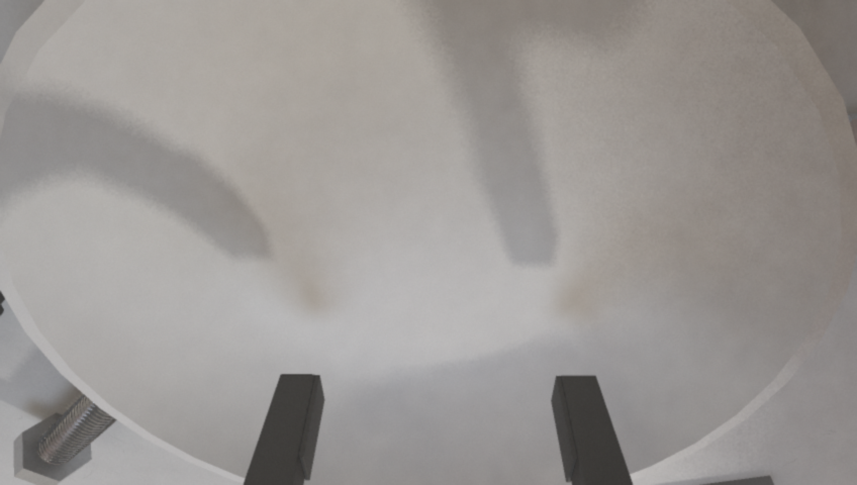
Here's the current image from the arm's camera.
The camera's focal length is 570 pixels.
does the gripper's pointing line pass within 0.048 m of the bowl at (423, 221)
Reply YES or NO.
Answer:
YES.
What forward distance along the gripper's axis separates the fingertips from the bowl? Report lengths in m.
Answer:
0.018
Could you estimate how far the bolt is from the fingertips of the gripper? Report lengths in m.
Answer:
0.118
